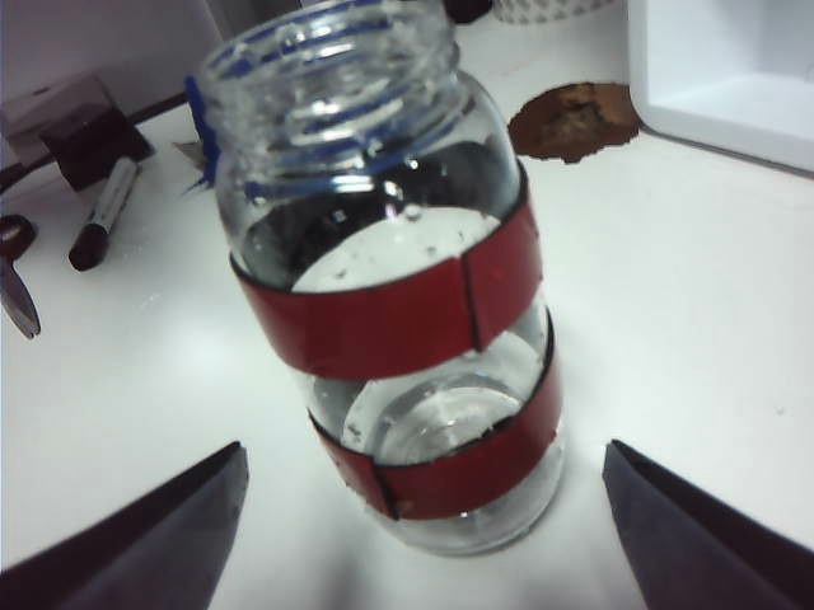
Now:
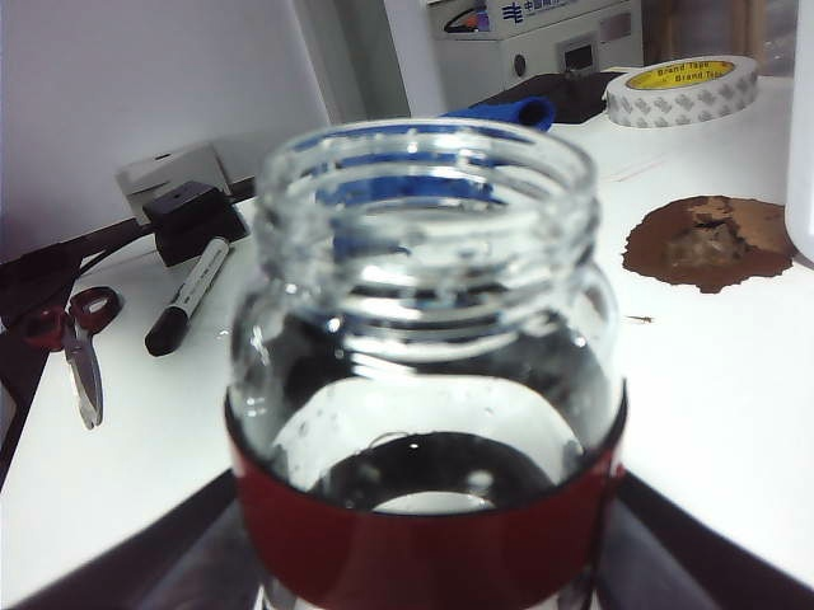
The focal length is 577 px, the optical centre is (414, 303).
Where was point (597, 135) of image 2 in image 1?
[484, 34]
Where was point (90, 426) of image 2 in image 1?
[31, 336]
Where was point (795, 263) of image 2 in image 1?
[641, 133]
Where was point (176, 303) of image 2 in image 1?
[93, 220]
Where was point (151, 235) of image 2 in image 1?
[52, 164]
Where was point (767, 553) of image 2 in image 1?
[600, 339]
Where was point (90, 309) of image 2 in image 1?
[4, 238]
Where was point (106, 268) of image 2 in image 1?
[11, 200]
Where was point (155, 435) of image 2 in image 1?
[96, 334]
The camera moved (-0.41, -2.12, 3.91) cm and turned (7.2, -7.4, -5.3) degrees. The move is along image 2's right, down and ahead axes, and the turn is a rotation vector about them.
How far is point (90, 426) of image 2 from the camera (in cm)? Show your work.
Match in image 1: (31, 336)
Lens distortion: small
Corrected for the turn = (31, 336) rotated by (-7.2, 7.4, 5.3) degrees = (122, 374)
Disparity in y = 374 - 426 = -52 px
Pixels from centre = 374 - 303 = 71 px
Depth = (focal length × move down - pixels from centre × move ahead) / disparity = (577 × (-2.12) - 71 × 3.91) / (-52) = (-1223.24 - 277.61) / (-52) = -1500.85 / (-52) = 28.9 cm
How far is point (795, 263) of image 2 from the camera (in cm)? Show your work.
Match in image 1: (641, 133)
Lens distortion: small
Corrected for the turn = (641, 133) rotated by (-7.2, 7.4, 5.3) degrees = (737, 227)
Disparity in x = 737 - 795 = -58 px
Pixels from centre = 737 - 414 = 323 px
Depth = (focal length × move right - pixels from centre × move ahead) / disparity = (577 × (-0.41) - 323 × 3.91) / (-58) = (-236.57 - 1262.93) / (-58) = -1499.5 / (-58) = 25.9 cm
